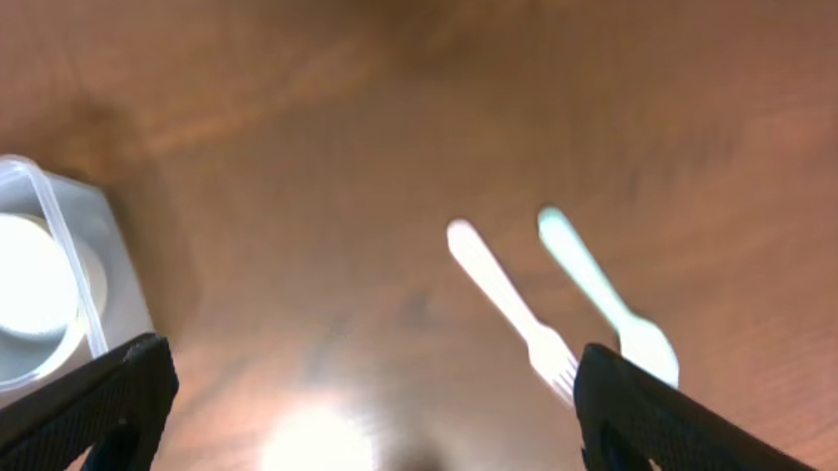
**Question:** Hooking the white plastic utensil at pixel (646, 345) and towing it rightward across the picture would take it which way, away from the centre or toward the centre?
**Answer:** Away from the centre.

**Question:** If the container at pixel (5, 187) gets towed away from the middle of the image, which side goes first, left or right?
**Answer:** Left.

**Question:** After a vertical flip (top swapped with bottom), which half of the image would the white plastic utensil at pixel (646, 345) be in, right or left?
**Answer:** Right.

